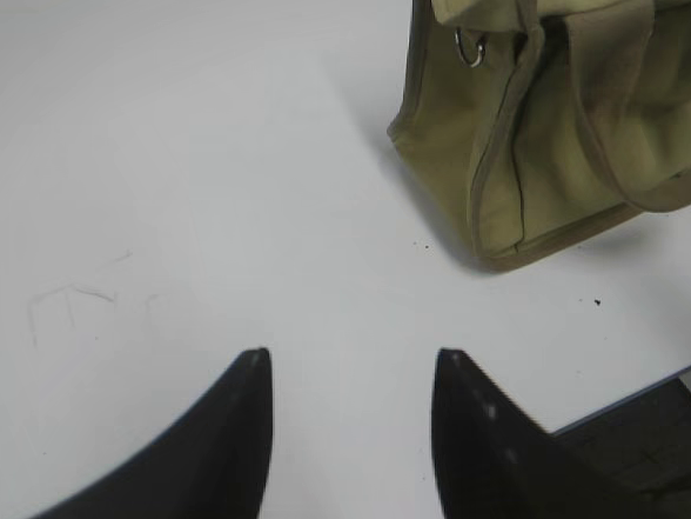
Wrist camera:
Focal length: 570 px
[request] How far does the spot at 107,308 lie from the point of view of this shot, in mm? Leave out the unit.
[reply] 362
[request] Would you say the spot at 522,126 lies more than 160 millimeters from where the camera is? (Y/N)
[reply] Y
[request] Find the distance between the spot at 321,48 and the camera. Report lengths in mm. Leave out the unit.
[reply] 519
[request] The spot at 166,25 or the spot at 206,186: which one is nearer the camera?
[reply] spot at 206,186
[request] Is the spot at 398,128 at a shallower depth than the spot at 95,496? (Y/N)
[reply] N
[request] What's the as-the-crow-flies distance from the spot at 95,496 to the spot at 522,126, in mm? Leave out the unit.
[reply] 284
